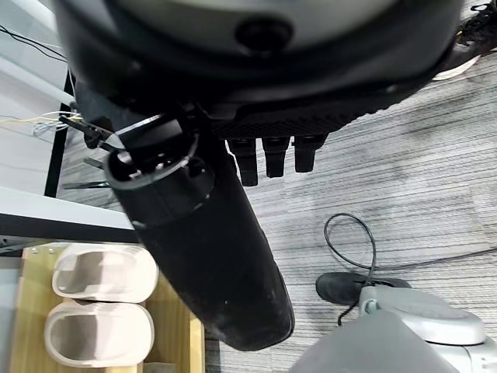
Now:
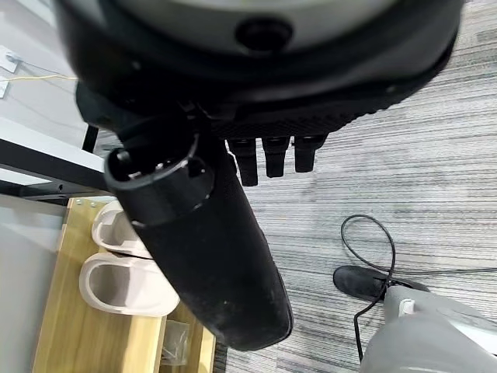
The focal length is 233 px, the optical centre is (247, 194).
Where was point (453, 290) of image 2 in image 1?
[432, 280]
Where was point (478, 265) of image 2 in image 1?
[450, 252]
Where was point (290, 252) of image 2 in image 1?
hidden
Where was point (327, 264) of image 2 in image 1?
[308, 274]
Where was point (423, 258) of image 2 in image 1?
[398, 253]
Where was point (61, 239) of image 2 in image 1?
[19, 294]
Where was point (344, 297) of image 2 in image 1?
[330, 305]
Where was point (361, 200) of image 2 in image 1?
[331, 205]
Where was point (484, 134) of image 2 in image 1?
[433, 126]
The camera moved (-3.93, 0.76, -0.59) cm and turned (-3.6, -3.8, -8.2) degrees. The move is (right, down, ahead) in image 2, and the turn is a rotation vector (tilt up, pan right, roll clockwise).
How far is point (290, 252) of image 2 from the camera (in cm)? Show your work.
Same point in image 1: hidden, so can't triangulate
Estimated depth: about 65.9 cm
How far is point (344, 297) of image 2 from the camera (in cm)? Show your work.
Same point in image 1: (330, 305)
Lens distortion: small
Corrected for the turn = (330, 305) rotated by (3.6, 3.8, 8.2) degrees = (329, 302)
Disparity in x = 329 - 344 = -15 px
Pixels from centre = 329 - 247 = 82 px
Depth = (focal length * move right - pixels from centre * move ahead) / disparity = (233 * (-3.93) - 82 * (-0.59)) / (-15) = (-915.69 - (-48.38)) / (-15) = -867.31 / (-15) = 57.8 cm
